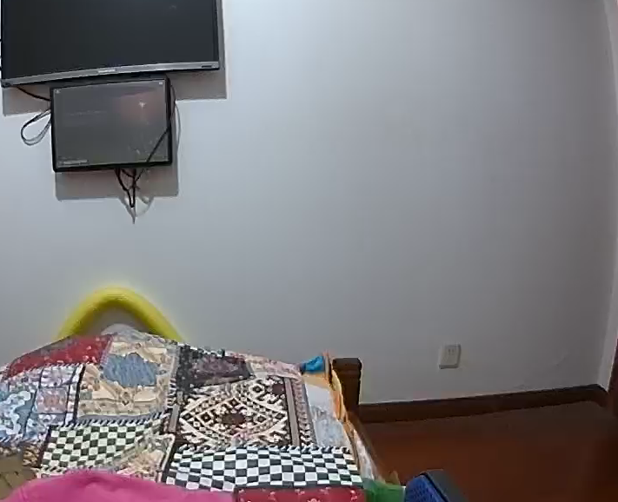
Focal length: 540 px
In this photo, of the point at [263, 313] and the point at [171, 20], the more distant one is the point at [263, 313].
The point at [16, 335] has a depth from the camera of 1.69 m.
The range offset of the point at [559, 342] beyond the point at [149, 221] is 0.41 m.
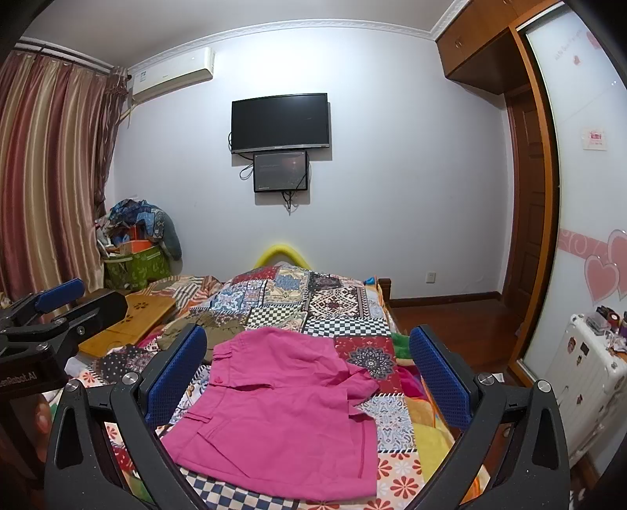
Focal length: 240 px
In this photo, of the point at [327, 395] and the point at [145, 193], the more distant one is the point at [145, 193].
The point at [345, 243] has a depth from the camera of 1.83 m.
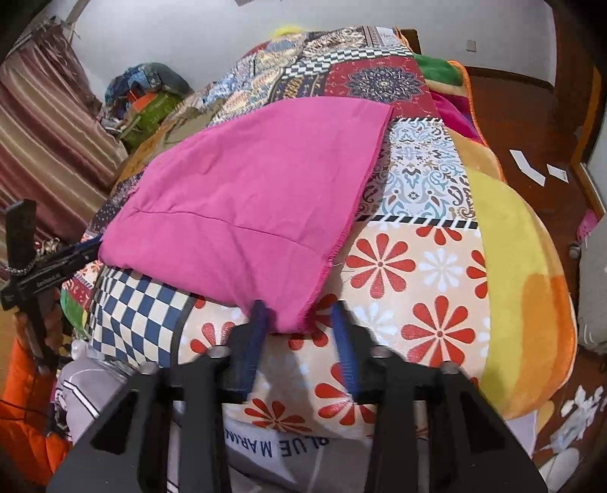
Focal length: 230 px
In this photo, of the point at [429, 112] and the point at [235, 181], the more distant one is the point at [429, 112].
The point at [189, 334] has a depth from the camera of 0.12 m.
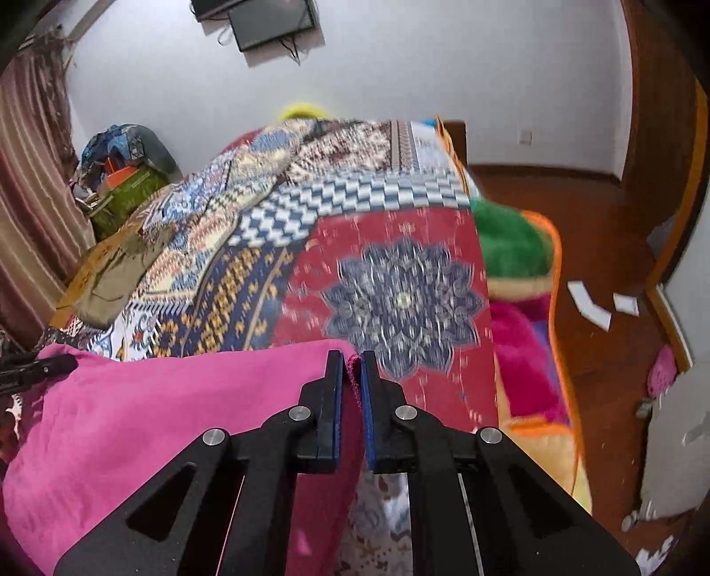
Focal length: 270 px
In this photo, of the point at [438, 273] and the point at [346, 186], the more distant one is the point at [346, 186].
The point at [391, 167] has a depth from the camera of 0.34 m.
